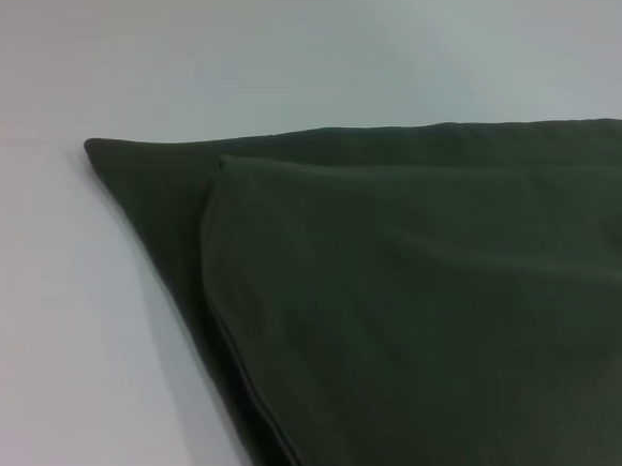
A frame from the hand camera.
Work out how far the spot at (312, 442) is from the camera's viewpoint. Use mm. 233
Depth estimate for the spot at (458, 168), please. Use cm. 39.2
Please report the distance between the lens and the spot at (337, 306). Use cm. 27.7
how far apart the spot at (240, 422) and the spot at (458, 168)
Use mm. 226
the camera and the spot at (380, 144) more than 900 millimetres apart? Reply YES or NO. NO
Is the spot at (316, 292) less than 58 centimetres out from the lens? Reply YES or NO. YES
